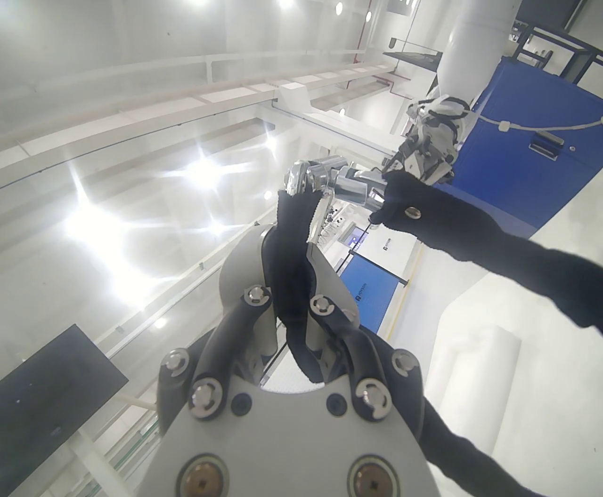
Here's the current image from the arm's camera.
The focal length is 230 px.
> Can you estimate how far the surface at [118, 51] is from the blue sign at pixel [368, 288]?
5.04 m.
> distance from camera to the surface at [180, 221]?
4.09 m.
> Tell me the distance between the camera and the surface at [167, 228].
3.94 m.
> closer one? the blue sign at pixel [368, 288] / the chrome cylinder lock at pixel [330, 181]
The chrome cylinder lock.
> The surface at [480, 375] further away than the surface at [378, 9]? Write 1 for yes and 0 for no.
0
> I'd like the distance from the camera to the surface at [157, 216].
3.78 m.
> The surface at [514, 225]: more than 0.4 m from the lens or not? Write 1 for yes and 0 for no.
1
